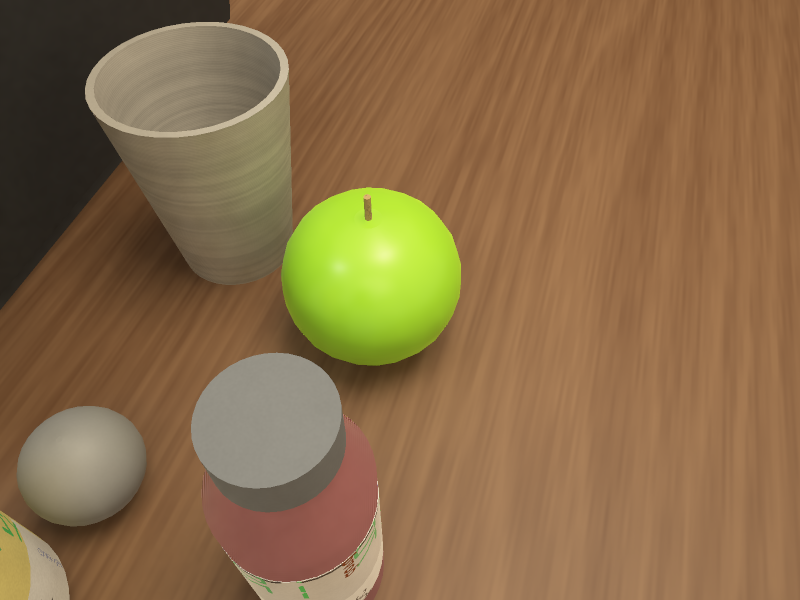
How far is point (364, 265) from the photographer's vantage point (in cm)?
21.3

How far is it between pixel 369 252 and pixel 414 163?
134 millimetres

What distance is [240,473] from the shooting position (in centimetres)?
12.0

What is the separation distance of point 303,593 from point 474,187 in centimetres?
21.9

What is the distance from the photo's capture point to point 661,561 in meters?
0.21

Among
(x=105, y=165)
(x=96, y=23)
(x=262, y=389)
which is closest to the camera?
(x=262, y=389)

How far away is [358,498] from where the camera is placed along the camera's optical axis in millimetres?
144

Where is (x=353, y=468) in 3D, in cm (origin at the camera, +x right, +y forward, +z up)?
(-1.0, 14.2, -3.8)

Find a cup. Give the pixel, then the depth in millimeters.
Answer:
(211, 168), 222 millimeters

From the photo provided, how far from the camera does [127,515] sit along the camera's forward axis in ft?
0.73

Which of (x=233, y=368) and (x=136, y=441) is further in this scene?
(x=136, y=441)

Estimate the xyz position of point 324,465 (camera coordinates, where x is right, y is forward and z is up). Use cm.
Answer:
(-1.5, 12.5, -3.2)

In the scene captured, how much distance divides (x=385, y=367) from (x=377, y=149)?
0.448ft

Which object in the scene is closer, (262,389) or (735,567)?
(262,389)

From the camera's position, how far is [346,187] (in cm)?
32.3

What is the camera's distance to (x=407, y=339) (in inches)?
8.84

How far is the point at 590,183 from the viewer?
0.32 metres

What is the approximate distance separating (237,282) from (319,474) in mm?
173
